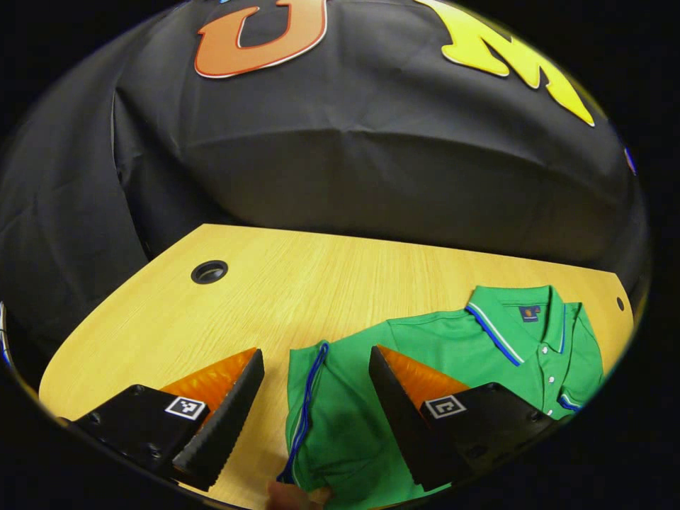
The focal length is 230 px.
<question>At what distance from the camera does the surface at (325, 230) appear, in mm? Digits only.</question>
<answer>363</answer>
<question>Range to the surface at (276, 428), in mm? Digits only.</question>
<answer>102</answer>
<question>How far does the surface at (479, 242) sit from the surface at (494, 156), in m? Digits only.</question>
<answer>0.151</answer>
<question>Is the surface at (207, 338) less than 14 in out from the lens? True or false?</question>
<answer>true</answer>
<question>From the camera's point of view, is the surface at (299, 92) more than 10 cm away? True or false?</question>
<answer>true</answer>
